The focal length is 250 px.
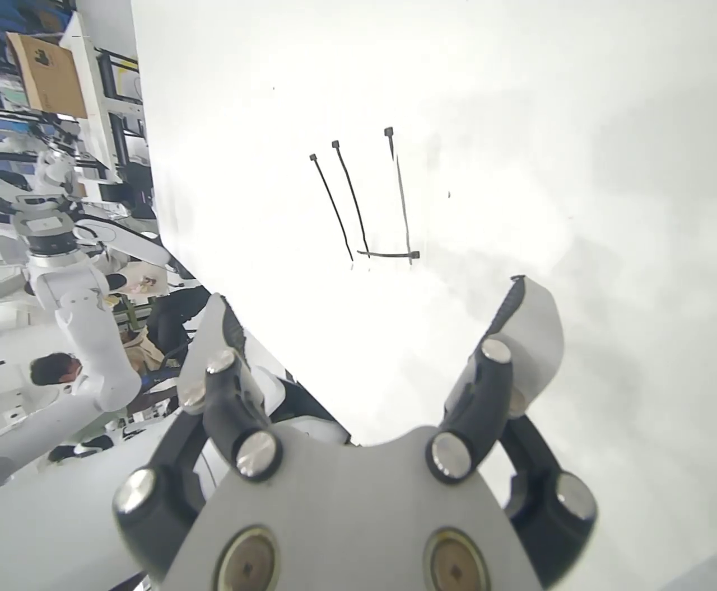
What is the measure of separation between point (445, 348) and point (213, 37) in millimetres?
485

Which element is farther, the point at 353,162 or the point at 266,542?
the point at 353,162

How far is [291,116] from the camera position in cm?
27.1

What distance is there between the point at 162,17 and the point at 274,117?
37.3 cm

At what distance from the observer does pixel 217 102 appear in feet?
1.200

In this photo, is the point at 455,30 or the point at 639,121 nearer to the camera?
the point at 639,121

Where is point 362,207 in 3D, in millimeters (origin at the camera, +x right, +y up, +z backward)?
(-12, 65, -233)

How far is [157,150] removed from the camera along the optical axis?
1.929 ft

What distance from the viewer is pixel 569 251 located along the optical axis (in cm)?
14.0

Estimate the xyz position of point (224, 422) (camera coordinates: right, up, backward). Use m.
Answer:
(-0.041, -0.039, -0.067)

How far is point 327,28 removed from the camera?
0.703ft

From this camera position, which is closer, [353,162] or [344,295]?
[353,162]

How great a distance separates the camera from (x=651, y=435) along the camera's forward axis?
134 millimetres

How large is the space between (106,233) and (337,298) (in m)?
1.581

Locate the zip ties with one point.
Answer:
(357,205)

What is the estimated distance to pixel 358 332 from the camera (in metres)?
0.273

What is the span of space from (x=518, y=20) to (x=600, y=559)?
330mm

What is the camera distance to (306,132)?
0.853 feet
